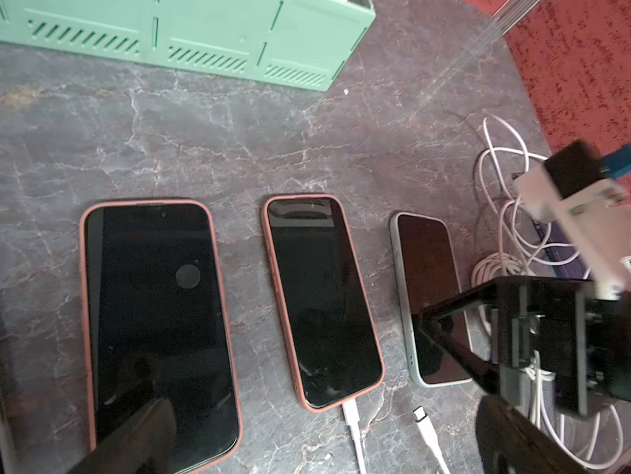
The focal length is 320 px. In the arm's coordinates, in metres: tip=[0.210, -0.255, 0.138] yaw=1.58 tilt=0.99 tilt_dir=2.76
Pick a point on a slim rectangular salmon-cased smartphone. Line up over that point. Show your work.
Slim rectangular salmon-cased smartphone: at (326, 320)
Spot straight below the gripper: (225, 397)
Gap right in the image ≈ 0.069 m
Gap up in the image ≈ 0.048 m
Image right, in the arm's axes = (cos(yaw), sin(yaw)) = (cos(1.58), sin(1.58)) = (-0.009, 1.000)
Image up, in the arm's axes = (-sin(yaw), cos(yaw)) = (-1.000, -0.009)
Move = gap right × image right + gap up × image up = 0.069 × (-0.009, 1.000) + 0.048 × (-1.000, -0.009) = (-0.049, 0.069) m
Target = tip + move = (0.210, -0.255) + (-0.049, 0.069) = (0.161, -0.186) m
Distance to move = √((-0.049)² + 0.069²) = 0.085 m
Lined up already (within 0.02 m)? 0.085 ≥ 0.02, so no
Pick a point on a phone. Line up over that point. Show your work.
Phone: at (156, 335)
Spot straight below the gripper: (225, 397)
Gap right in the image ≈ -0.044 m
Gap up in the image ≈ 0.031 m
Image right, in the arm's axes = (cos(yaw), sin(yaw)) = (cos(1.58), sin(1.58)) = (-0.009, 1.000)
Image up, in the arm's axes = (-sin(yaw), cos(yaw)) = (-1.000, -0.009)
Move = gap right × image right + gap up × image up = -0.044 × (-0.009, 1.000) + 0.031 × (-1.000, -0.009) = (-0.031, -0.044) m
Target = tip + move = (0.210, -0.255) + (-0.031, -0.044) = (0.179, -0.299) m
Distance to move = √((-0.031)² + (-0.044)²) = 0.054 m
Lined up already (within 0.02 m)? 0.054 ≥ 0.02, so no
